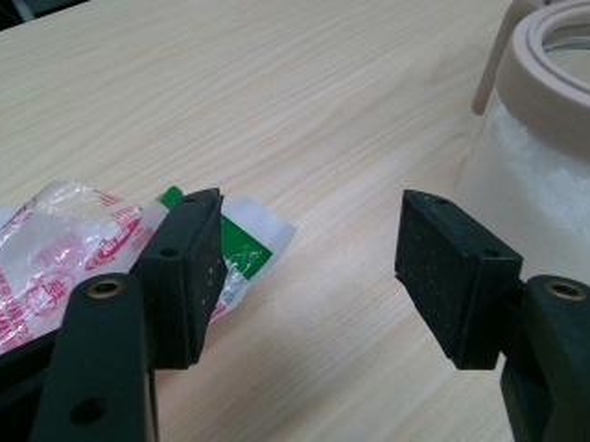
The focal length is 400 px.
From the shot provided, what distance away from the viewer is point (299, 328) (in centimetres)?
17.2

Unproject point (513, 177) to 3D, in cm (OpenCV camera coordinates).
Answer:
(7.8, -1.5, 14.4)

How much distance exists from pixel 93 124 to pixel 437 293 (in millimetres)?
269

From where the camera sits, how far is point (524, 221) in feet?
0.497

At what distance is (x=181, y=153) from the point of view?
25.0 cm

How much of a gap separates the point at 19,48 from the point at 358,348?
403 mm

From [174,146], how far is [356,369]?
0.176 meters

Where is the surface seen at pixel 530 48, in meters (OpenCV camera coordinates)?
(0.077, -0.056, 0.131)

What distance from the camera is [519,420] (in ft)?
0.223

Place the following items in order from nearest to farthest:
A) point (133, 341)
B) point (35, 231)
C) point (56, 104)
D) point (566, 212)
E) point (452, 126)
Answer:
1. point (133, 341)
2. point (566, 212)
3. point (35, 231)
4. point (452, 126)
5. point (56, 104)

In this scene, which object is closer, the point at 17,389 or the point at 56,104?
the point at 17,389

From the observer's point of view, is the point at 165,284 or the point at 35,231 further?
the point at 35,231

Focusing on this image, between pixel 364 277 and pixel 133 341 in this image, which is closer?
pixel 133 341

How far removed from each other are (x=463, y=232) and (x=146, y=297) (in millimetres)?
65

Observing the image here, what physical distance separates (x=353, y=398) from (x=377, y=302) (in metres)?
0.043

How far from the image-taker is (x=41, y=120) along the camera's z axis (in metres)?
0.283

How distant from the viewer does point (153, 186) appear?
23.3 centimetres

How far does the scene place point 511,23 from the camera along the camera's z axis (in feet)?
0.578

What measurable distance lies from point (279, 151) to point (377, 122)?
6.7 centimetres

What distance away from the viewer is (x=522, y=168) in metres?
0.139

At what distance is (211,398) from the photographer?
0.510 ft

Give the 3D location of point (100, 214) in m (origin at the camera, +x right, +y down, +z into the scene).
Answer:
(-0.083, -0.003, 0.167)

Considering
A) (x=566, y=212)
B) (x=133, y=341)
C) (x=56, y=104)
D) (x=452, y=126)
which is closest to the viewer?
(x=133, y=341)
